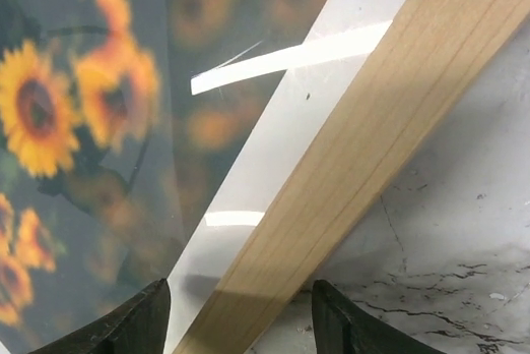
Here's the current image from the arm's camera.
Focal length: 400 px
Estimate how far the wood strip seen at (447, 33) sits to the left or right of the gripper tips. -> For the wood strip seen at (447, 33): 2.2 in right.
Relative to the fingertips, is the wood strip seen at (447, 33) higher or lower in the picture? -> In the picture, the wood strip seen at (447, 33) appears higher than the fingertips.
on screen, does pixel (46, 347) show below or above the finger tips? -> Pixel (46, 347) appears below the finger tips in the picture.
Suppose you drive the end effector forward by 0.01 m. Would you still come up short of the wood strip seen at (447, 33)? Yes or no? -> Yes
